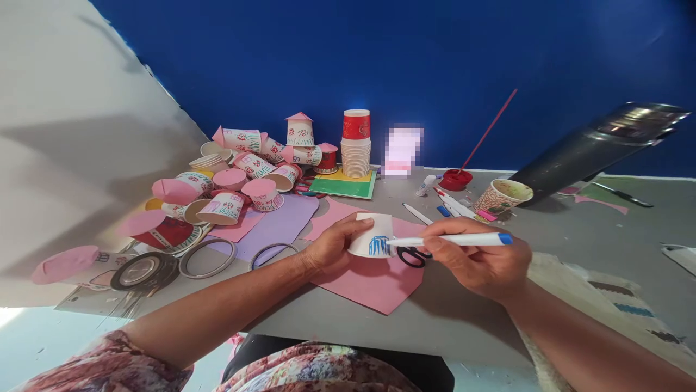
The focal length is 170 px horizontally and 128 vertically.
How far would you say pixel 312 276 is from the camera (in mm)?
236

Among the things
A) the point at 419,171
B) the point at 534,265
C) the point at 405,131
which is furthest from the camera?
the point at 419,171

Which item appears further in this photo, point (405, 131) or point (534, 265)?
point (405, 131)

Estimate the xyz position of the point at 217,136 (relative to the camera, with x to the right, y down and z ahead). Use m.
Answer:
(-0.251, -0.164, 0.352)

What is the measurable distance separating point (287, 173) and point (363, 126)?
8.38 inches

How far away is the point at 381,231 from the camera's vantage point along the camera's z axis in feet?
0.79

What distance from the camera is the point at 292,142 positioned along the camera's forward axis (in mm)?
388

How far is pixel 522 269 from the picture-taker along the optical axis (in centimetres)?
14.5

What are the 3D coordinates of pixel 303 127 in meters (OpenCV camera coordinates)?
(-0.083, -0.205, 0.379)

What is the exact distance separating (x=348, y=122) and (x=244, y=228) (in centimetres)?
36.2

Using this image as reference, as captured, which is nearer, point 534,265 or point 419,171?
point 534,265

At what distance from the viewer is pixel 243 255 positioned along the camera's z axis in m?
0.31

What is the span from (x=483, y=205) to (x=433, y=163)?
6.76 inches

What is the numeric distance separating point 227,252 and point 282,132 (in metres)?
0.36

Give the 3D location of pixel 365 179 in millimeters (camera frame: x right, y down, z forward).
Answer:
(63, -65, 460)

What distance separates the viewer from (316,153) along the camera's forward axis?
1.382ft

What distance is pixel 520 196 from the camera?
1.157 feet

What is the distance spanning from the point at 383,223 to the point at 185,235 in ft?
1.14

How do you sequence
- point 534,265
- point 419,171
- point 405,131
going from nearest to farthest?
point 534,265 < point 405,131 < point 419,171

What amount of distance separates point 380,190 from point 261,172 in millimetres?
287

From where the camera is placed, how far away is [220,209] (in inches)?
12.60

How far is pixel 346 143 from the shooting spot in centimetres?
40.2
